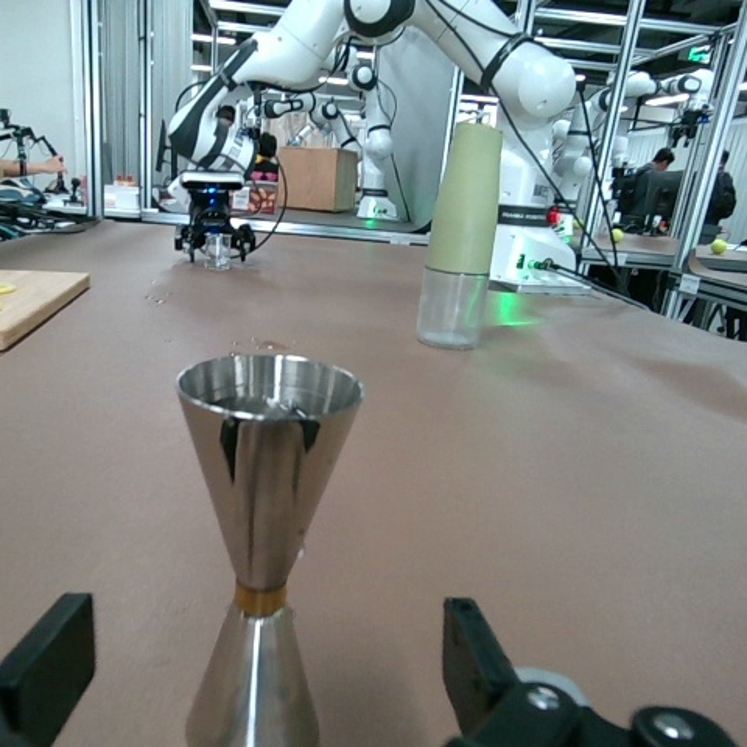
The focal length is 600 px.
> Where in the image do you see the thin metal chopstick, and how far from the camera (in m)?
not in this picture
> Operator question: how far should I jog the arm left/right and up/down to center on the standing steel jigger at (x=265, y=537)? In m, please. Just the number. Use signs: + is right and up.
(-0.001, +0.022)
